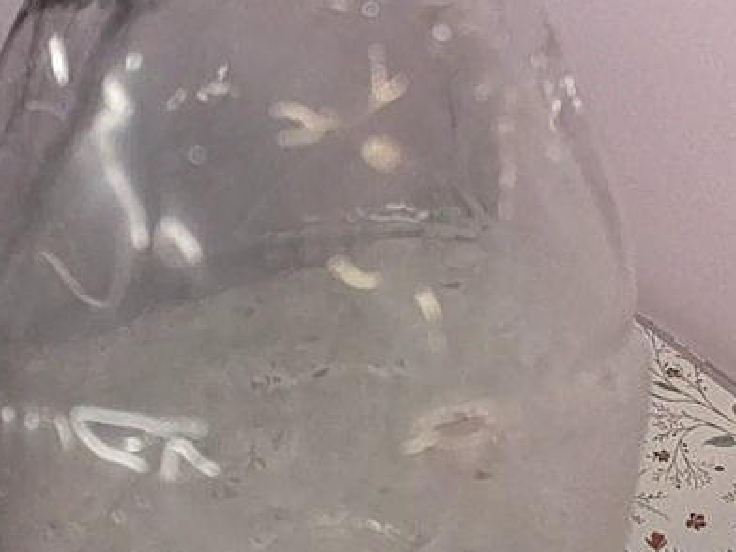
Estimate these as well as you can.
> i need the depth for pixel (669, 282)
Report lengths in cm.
62.0
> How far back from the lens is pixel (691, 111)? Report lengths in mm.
532
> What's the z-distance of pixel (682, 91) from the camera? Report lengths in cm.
53.4
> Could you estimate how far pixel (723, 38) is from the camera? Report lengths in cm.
47.1
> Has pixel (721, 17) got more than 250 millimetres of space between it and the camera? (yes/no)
yes
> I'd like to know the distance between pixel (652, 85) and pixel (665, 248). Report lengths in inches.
6.5
